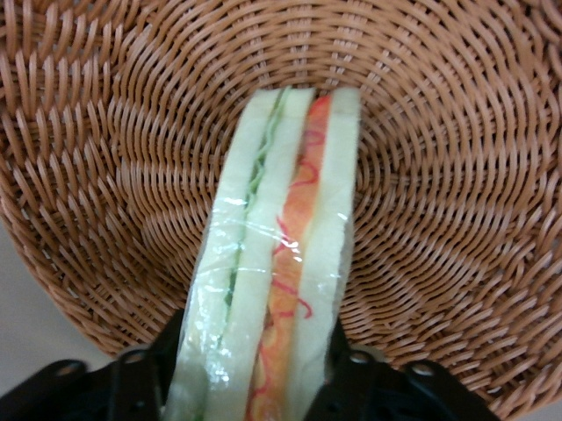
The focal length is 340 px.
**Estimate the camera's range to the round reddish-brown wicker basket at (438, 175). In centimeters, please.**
Around 16.4 cm.

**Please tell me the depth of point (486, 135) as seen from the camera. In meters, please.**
Around 0.153 m.

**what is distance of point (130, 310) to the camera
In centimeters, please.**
Around 19.6 cm.

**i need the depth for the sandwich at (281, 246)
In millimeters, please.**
Around 114 mm.

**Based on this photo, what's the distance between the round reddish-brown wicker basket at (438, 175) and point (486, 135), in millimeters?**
Around 26 mm.

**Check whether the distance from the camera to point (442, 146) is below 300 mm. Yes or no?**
Yes.

